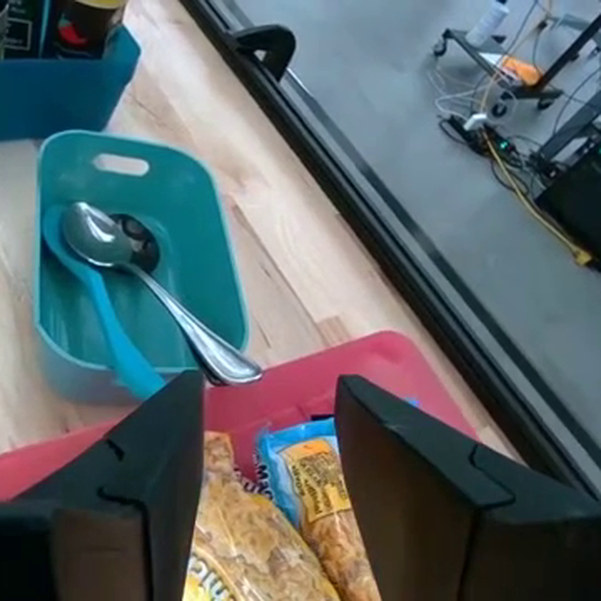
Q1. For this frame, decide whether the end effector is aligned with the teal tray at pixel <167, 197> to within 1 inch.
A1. no

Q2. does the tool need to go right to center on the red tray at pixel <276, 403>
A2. yes

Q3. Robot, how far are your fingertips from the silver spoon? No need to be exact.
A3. 10 inches

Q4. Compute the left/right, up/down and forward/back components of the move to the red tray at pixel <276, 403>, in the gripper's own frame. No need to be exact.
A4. right by 1 inch, down by 4 inches and forward by 6 inches

